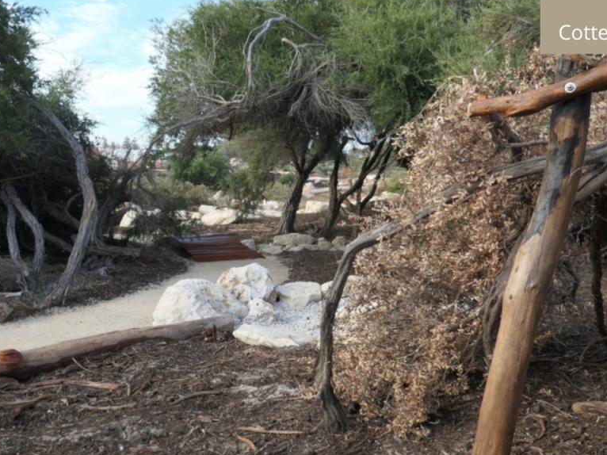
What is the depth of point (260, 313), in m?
7.371
